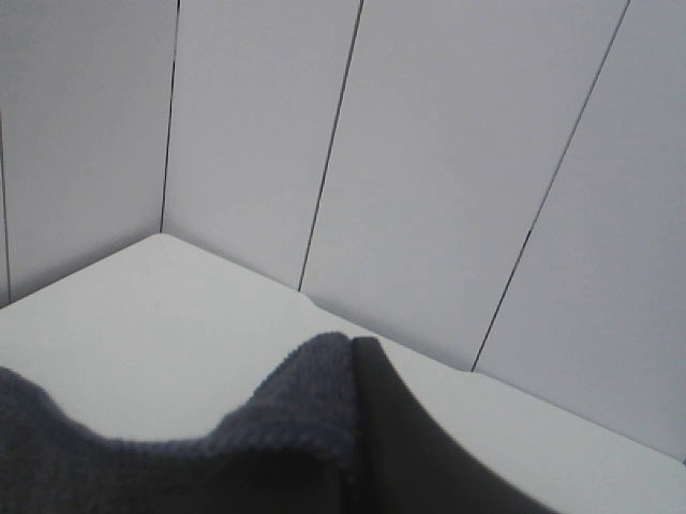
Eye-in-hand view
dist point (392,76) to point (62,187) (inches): 17
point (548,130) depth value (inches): 25
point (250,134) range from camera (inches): 31
